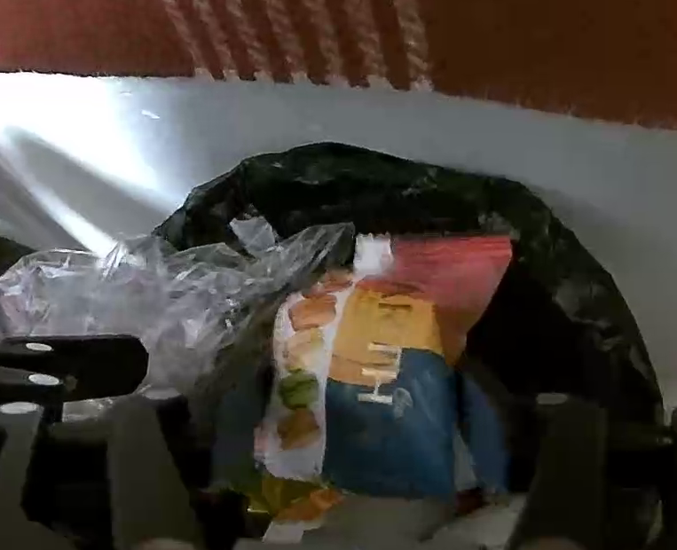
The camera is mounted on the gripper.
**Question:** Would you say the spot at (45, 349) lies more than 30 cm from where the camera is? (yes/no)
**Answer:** No

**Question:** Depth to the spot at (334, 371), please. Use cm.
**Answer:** The depth is 12.9 cm.

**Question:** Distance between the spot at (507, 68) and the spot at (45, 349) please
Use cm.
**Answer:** Roughly 14.3 cm.

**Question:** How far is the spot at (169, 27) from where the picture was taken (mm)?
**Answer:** Close to 184 mm.

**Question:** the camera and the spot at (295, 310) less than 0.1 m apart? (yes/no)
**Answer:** No

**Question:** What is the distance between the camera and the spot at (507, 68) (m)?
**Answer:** That's 0.139 m.

